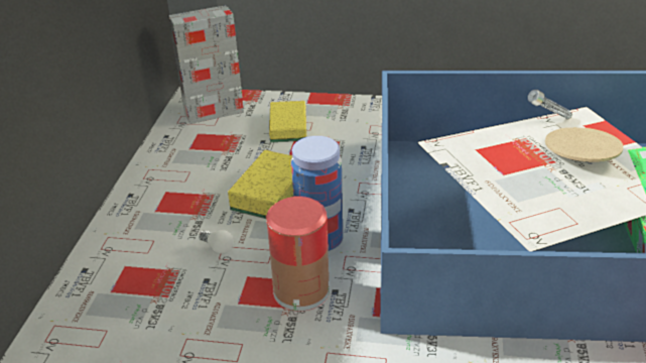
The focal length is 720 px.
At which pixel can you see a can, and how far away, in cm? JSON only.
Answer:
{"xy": [298, 253], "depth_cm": 77.9}

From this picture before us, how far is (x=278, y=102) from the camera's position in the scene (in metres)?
1.187

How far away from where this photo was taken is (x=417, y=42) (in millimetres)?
1536

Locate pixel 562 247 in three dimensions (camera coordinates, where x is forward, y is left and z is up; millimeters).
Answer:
(907, -300, -82)

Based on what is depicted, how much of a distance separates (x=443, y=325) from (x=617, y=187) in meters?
0.290

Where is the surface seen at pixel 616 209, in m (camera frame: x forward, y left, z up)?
(0.850, -0.343, -0.032)

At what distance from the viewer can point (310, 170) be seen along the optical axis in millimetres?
843

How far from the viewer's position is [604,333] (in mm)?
779

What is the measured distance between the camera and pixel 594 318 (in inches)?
30.18

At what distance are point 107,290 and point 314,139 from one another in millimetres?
311

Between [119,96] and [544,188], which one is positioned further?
[119,96]

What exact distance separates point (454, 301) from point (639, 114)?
0.494 m

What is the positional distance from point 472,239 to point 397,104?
0.258m

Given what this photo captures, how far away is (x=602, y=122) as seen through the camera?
3.319ft

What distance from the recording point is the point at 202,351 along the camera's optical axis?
31.12 inches

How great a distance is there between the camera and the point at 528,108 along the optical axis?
1.070 m
